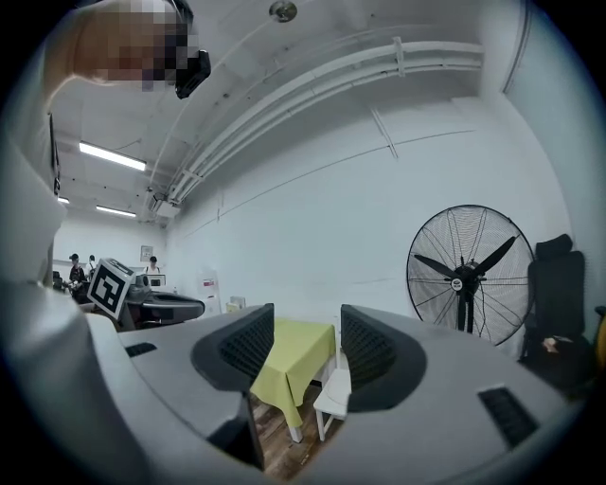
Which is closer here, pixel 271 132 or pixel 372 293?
pixel 372 293

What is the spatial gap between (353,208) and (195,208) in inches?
131.02

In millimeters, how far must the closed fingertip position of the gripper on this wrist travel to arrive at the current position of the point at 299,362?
789

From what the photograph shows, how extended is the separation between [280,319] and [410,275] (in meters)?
1.201

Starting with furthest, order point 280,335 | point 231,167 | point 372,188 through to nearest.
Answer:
point 231,167
point 372,188
point 280,335

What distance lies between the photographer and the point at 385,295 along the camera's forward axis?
0.953 metres

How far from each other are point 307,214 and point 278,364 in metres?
1.165

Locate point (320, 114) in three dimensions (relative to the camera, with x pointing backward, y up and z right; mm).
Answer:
(-1415, 1530, 189)

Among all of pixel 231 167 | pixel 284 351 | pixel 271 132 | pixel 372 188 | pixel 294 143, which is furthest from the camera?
pixel 231 167

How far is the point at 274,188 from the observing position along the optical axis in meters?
1.592

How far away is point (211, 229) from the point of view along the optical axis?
7.286 feet

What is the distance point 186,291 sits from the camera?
270.2 centimetres

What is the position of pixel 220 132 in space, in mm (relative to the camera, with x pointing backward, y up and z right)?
(-1847, 1788, -1417)

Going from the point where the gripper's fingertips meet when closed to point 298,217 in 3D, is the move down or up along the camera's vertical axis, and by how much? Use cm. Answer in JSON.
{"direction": "up", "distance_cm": 26.6}

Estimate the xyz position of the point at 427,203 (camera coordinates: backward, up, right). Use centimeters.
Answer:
(-86.2, 27.0, 91.8)

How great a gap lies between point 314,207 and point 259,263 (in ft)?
2.852

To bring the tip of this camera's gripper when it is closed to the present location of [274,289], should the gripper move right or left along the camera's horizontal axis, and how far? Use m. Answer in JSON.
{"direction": "left", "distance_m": 0.318}

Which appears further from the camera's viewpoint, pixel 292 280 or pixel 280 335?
pixel 292 280

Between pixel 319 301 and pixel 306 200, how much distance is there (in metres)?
0.951

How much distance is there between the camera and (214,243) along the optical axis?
2120mm

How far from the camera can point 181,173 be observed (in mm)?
2240

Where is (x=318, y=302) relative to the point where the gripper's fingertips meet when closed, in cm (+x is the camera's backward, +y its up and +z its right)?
(-108.9, -50.8, 12.7)

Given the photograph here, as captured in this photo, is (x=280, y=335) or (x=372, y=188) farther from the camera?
(x=372, y=188)

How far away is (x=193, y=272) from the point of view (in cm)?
250.2

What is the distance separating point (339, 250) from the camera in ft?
3.816

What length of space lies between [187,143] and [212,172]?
31.91 inches

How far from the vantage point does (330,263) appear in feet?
3.887
